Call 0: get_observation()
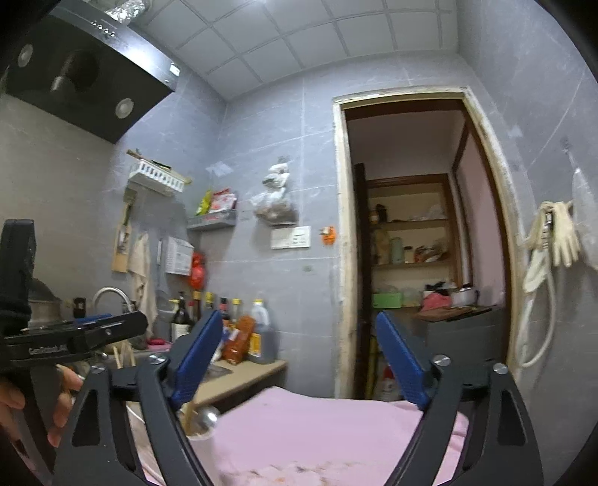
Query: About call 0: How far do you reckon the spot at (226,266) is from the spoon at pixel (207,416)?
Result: About 90.2 centimetres.
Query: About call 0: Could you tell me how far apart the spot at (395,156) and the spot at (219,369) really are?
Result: About 221.4 centimetres.
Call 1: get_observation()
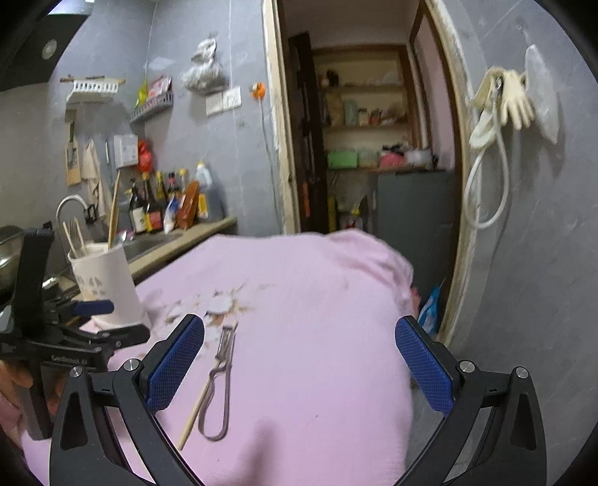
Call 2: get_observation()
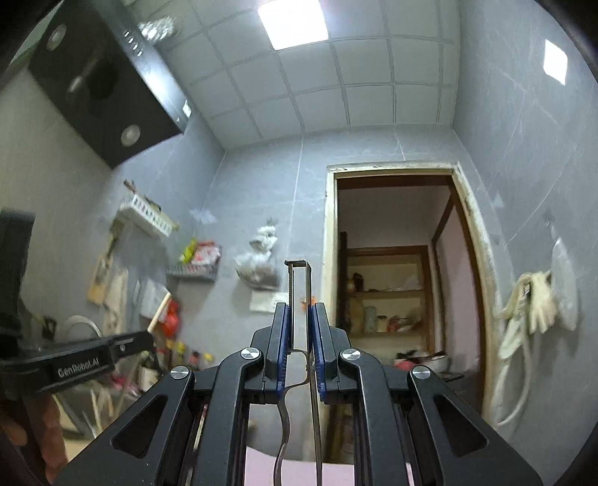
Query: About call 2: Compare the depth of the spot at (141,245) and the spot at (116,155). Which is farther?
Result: The spot at (141,245).
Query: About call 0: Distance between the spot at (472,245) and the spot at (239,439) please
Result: About 194.1 centimetres.
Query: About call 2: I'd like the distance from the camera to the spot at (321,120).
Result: About 127.8 centimetres.
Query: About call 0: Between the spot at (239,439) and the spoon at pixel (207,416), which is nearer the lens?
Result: The spoon at pixel (207,416).
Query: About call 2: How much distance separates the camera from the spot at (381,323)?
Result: About 196.6 centimetres.
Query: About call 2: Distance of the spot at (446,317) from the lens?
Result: About 154.5 centimetres.
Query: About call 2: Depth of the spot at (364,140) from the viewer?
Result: About 121.9 centimetres.
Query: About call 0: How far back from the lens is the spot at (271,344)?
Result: About 83.9 centimetres.
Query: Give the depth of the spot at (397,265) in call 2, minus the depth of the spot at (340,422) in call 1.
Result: 205.6 centimetres.
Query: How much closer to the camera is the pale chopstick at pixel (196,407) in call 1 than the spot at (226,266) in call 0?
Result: 90.4 centimetres.
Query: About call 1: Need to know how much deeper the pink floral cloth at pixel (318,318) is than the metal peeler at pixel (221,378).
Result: About 8.0 centimetres.
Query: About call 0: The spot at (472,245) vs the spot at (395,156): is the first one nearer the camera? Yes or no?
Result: Yes.
